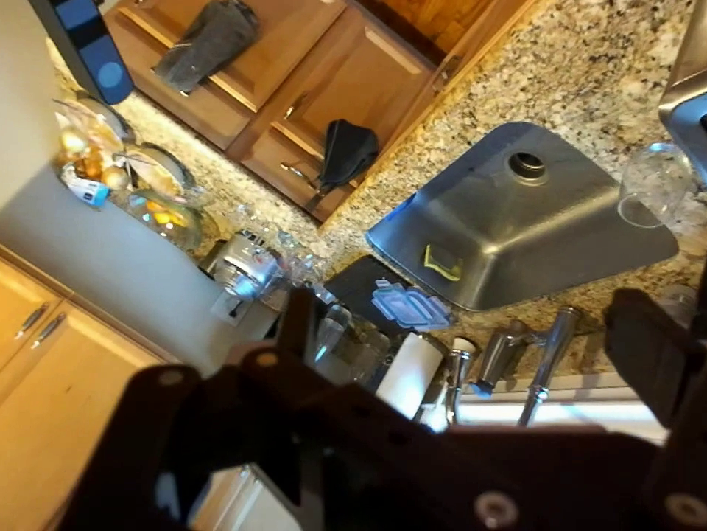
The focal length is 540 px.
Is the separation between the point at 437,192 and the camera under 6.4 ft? yes
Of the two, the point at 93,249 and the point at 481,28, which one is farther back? the point at 93,249
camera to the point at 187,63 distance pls 5.8 ft
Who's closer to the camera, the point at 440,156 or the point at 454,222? the point at 440,156
